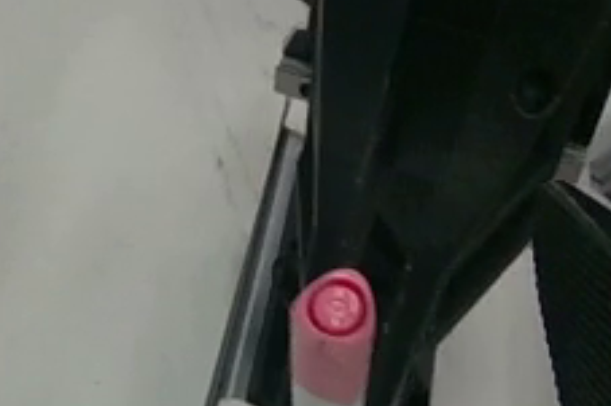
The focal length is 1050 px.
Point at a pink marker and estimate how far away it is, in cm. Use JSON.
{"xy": [329, 388], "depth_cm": 16.8}
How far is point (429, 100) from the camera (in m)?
0.209
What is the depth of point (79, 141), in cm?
56.2
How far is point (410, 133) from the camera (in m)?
0.210
